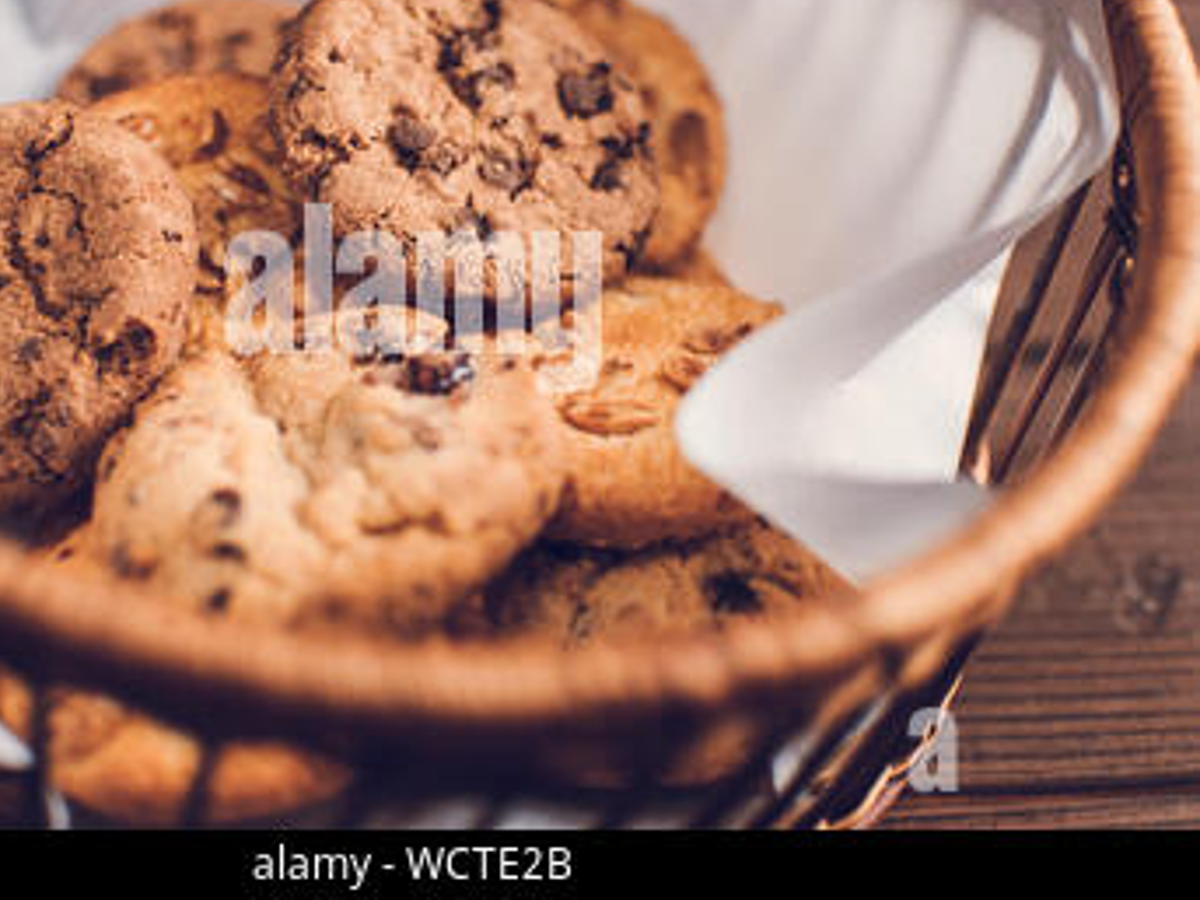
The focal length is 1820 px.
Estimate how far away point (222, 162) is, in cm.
32.9
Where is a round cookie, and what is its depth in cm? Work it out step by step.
Pixel: (330, 478)
Endpoints: (96, 513), (558, 446)
Apparent span = sqrt((558 - 96)^2 + (513 - 446)^2) = 467 px
True span: about 6.8 cm
Depth = focal length * true span / apparent span = 1820 * 6.8 / 467 = 26.5 cm
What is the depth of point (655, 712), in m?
0.211
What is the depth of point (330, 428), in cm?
27.8
